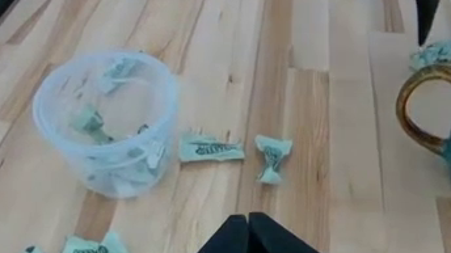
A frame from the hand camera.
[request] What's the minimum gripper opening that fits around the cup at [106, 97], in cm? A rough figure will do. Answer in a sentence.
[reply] I'd estimate 10 centimetres.
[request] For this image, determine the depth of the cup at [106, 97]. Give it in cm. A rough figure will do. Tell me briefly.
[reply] Somewhere near 37 centimetres.
